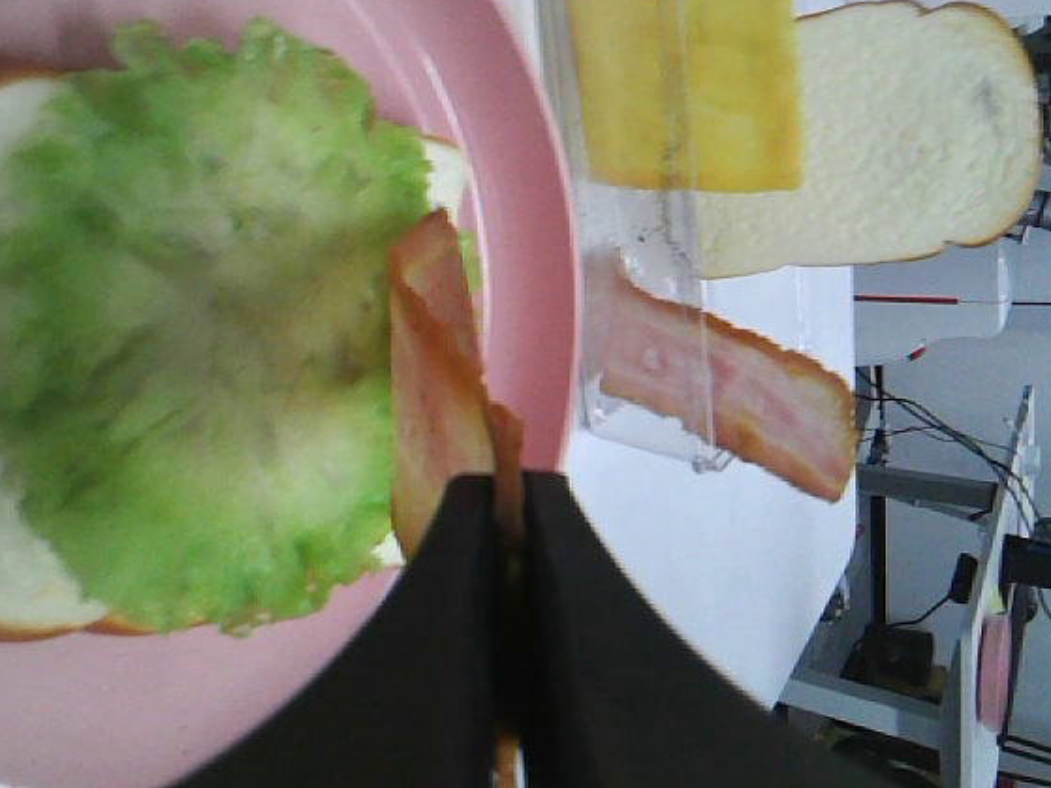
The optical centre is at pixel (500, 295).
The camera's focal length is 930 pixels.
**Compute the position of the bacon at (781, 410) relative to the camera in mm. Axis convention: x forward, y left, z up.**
(286, -86, -36)

